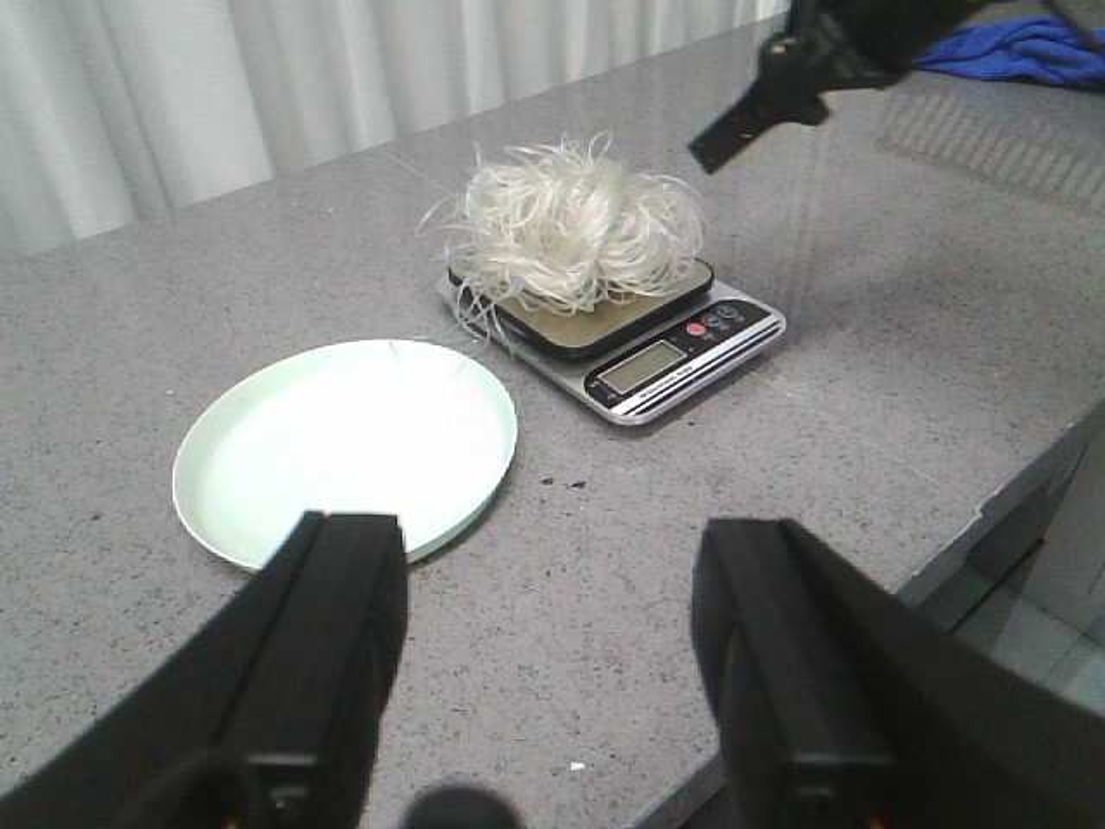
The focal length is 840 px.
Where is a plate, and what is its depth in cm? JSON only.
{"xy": [397, 427], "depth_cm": 48.8}
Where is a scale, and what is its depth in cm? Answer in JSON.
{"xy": [634, 358], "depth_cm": 50.5}
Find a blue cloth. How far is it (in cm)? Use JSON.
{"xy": [1038, 47], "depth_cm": 88.0}
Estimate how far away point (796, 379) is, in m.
0.518
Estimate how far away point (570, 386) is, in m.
0.487
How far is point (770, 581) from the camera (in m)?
0.099
